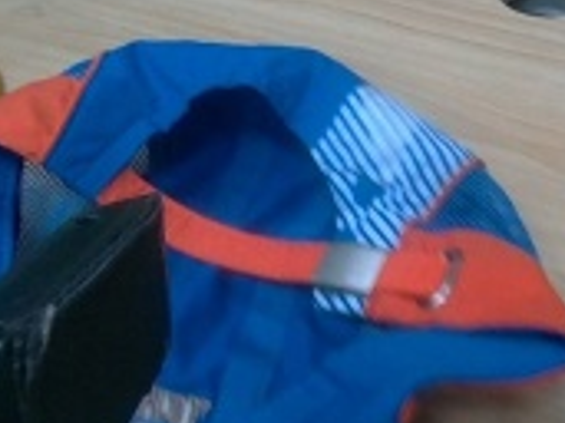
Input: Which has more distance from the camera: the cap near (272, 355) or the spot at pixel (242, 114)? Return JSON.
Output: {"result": "spot at pixel (242, 114)"}
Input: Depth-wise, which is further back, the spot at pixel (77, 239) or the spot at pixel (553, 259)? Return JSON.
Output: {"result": "spot at pixel (553, 259)"}
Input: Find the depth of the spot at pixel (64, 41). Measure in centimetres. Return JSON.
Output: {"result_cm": 36.5}
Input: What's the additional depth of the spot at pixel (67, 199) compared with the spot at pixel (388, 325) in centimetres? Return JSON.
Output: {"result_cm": 3.4}
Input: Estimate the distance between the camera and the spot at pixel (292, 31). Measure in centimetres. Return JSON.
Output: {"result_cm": 34.0}
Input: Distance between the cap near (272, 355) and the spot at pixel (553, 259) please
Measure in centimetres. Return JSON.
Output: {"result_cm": 9.6}
